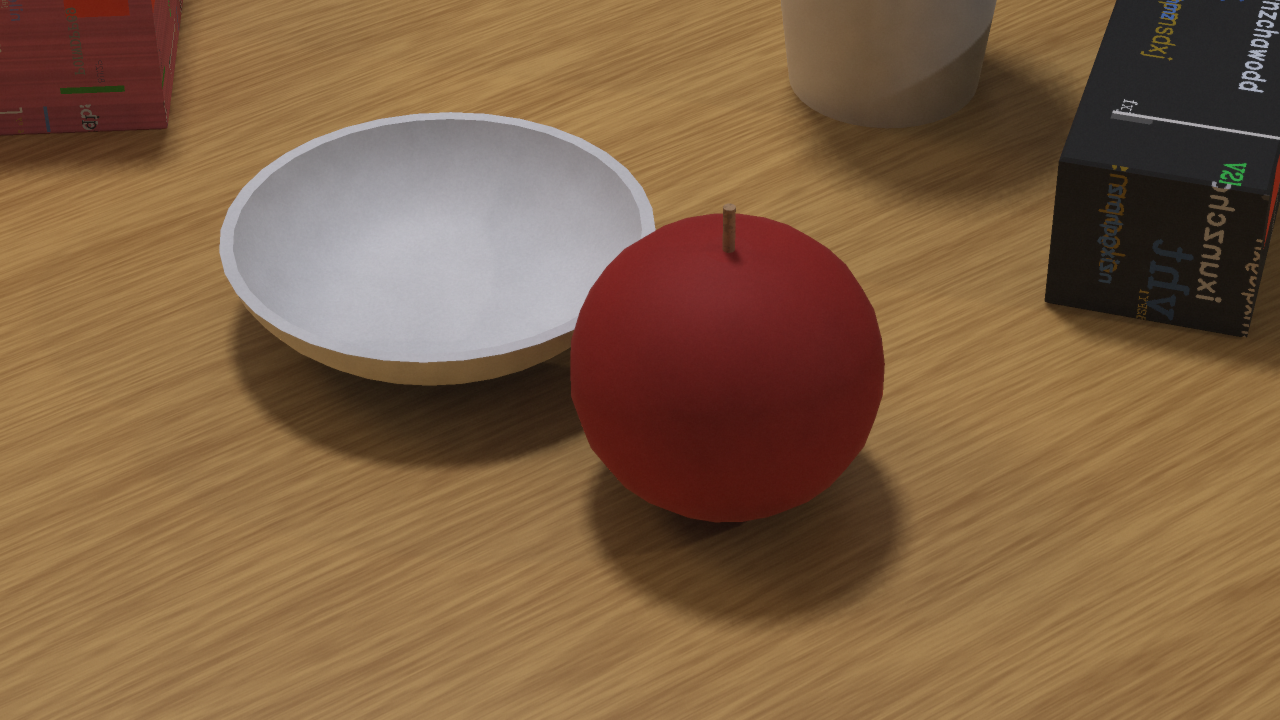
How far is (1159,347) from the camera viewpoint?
0.632 m

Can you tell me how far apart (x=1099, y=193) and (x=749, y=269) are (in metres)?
0.106

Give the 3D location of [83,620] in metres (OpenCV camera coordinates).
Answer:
(-0.111, 0.052, 0.563)

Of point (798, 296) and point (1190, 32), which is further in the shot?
point (1190, 32)

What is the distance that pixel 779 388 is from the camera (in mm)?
548

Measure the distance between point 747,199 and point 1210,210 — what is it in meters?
0.117

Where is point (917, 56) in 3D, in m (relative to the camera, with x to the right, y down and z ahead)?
(0.068, -0.074, 0.689)

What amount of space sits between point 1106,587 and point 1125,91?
0.131m

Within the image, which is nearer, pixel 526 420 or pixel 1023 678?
pixel 1023 678

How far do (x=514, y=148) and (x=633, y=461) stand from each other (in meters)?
0.130

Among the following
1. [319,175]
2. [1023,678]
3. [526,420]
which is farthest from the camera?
[319,175]

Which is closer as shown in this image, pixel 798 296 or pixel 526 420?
pixel 798 296

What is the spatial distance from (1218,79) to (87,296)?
0.265m

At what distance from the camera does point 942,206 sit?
0.677 metres

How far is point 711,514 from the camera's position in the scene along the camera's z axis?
566mm

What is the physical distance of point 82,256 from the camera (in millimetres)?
662

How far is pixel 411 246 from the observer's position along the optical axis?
0.658 metres

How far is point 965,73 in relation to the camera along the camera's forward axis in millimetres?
702

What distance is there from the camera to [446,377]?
599 millimetres

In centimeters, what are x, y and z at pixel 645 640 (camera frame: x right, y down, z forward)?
(0.1, 5.5, 55.7)

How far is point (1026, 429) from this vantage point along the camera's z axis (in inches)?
23.98

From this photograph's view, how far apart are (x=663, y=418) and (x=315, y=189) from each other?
143mm

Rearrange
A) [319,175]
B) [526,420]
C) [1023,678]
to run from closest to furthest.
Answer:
[1023,678]
[526,420]
[319,175]
